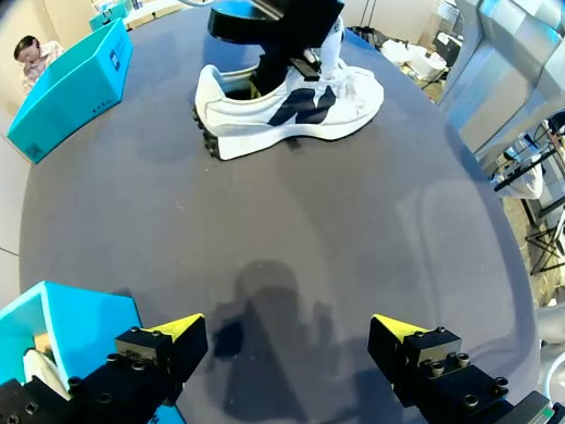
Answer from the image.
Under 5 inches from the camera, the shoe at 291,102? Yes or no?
no
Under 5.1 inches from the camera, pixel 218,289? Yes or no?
no
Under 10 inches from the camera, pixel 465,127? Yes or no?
no
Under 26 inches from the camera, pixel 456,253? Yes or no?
yes
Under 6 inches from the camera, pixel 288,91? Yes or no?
no
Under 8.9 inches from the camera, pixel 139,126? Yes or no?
no
